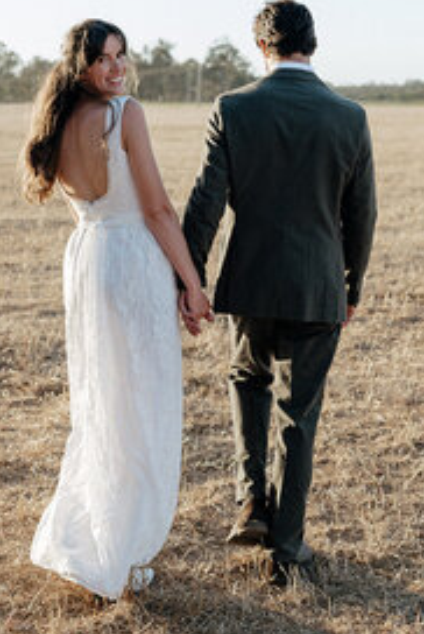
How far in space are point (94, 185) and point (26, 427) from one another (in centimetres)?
314

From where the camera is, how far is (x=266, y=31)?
191 inches

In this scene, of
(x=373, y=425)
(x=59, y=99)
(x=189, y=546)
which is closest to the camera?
(x=59, y=99)

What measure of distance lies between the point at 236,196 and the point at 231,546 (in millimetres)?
1756

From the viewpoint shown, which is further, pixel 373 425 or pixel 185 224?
pixel 373 425

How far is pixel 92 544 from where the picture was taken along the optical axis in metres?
4.96

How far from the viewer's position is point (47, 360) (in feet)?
30.3

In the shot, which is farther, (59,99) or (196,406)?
(196,406)

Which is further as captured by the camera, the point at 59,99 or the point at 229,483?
the point at 229,483

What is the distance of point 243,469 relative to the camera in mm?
5303

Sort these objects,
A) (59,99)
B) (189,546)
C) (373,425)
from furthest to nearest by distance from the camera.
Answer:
(373,425) → (189,546) → (59,99)

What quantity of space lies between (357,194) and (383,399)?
3260mm

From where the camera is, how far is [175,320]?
4.85 m

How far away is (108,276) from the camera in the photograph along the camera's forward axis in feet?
15.6

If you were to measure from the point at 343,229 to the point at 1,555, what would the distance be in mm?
2252

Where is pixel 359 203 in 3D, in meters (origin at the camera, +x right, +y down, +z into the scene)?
(0.67, -0.51, 5.06)

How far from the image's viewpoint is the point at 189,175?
26974 millimetres

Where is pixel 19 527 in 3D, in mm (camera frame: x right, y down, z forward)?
(-977, 1067, 5824)

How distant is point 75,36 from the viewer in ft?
14.9

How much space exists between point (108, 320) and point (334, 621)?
1.57 meters

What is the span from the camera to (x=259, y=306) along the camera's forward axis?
4927 mm

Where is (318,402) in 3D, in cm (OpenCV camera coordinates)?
(47, 38, 510)

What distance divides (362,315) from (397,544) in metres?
5.22
